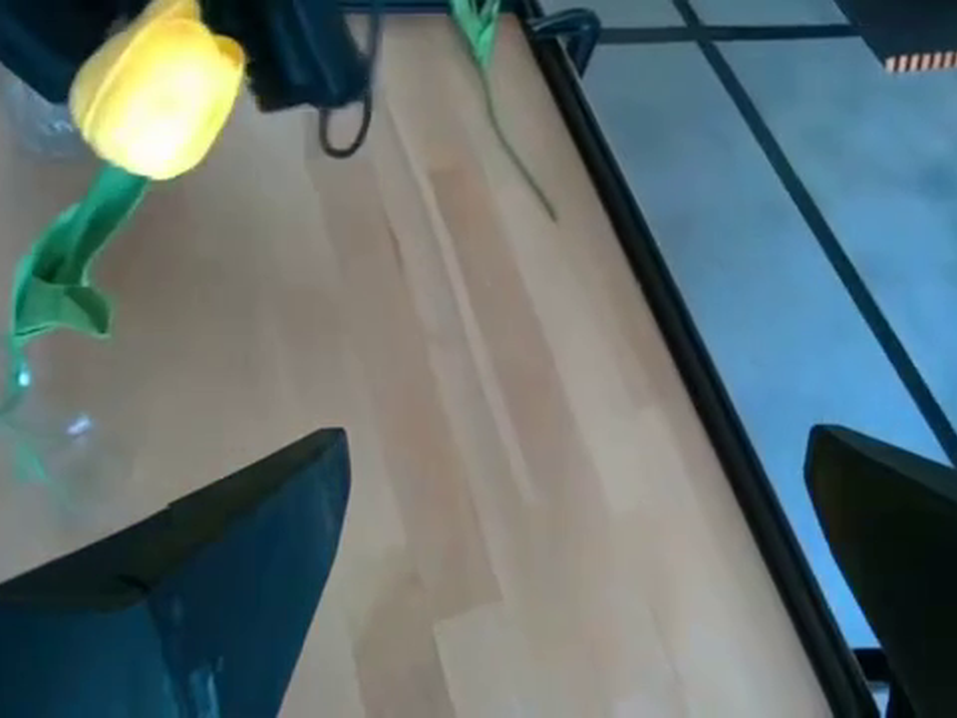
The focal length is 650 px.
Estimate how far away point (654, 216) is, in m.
1.722
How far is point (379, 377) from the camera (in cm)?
45.5
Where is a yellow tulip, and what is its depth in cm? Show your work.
Position in the image: (158, 80)
Endpoints: (99, 155), (217, 36)
Size in pixels = √((217 - 99)² + (155 - 36)²) = 168 px
Actual size ≈ 4.4 cm
Distance from the camera = focal length · actual size / size in pixels = 650 · 4.4 / 168 = 17.0 cm
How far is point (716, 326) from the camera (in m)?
1.615
